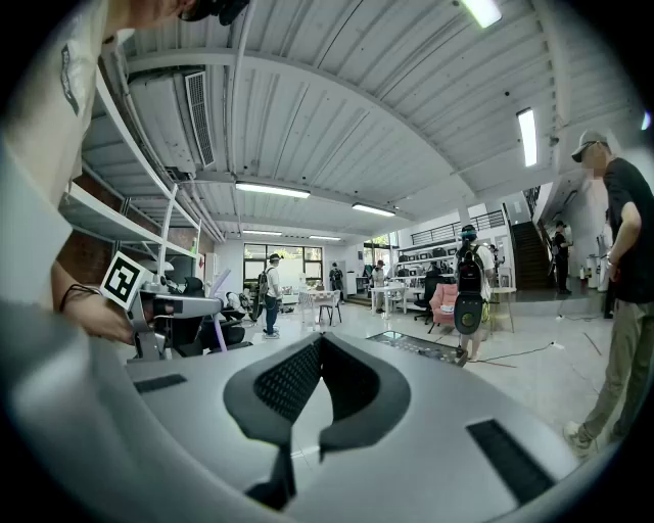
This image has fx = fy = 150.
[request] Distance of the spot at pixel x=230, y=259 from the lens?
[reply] Roughly 476 centimetres.
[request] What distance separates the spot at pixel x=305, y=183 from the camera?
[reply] Roughly 269 centimetres.
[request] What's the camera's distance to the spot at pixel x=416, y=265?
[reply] Roughly 411 centimetres.
